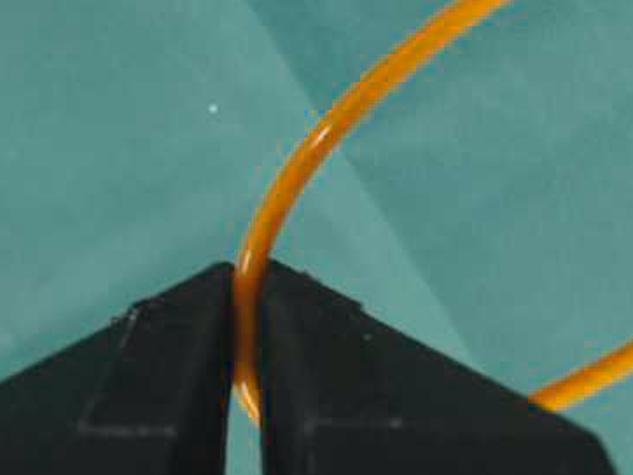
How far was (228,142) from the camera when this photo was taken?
29.7 centimetres

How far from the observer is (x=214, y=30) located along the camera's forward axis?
11.36 inches

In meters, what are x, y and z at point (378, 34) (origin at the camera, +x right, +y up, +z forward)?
(0.015, 0.050, 0.283)

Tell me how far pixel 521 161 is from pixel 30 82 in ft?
0.427

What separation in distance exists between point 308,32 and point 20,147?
8.6 cm

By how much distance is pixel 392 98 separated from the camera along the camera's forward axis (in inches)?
11.30

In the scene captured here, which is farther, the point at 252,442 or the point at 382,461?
the point at 252,442

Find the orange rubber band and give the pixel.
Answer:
[424,39]

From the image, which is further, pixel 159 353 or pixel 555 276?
pixel 555 276

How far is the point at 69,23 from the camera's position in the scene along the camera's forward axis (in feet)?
0.962

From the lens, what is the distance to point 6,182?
0.310 m

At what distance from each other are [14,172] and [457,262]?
4.83 inches

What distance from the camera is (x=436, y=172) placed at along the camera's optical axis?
291 millimetres

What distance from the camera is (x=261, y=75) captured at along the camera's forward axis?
11.44 inches

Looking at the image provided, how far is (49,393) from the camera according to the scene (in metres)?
0.091

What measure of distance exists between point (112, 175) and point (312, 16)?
0.228 feet

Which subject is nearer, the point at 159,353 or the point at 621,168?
the point at 159,353

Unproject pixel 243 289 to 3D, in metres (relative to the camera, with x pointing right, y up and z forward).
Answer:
(-0.010, -0.007, 0.151)
